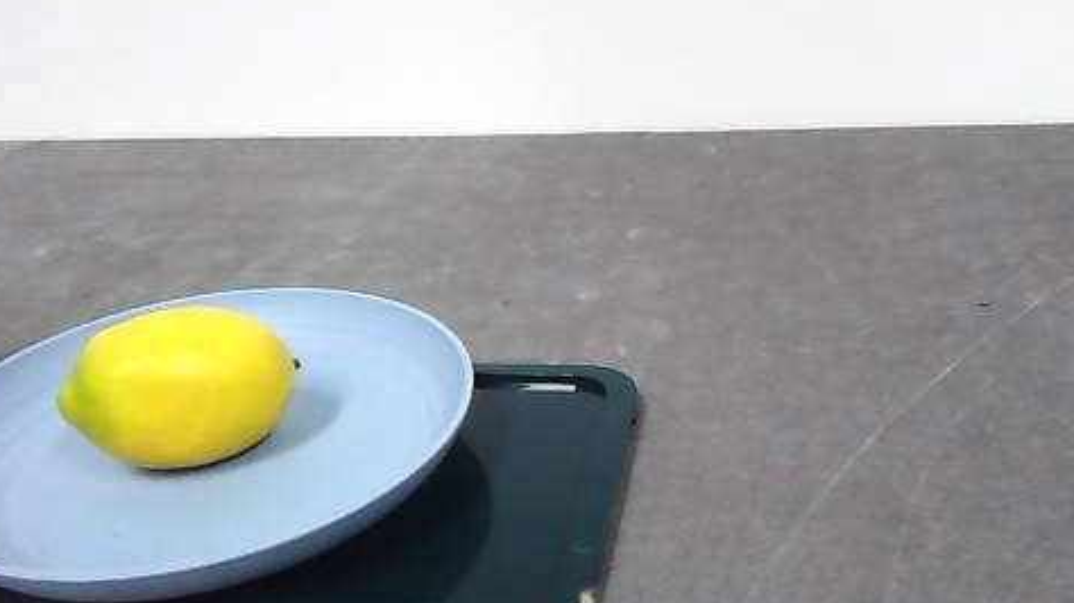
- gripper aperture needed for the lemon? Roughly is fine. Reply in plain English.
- Just about 2 inches.
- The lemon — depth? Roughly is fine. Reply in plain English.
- The camera is 13 inches from the lemon.
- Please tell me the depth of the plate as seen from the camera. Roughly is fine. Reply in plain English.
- About 15 inches from the camera.
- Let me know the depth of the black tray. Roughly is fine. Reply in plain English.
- I'd estimate 14 inches.
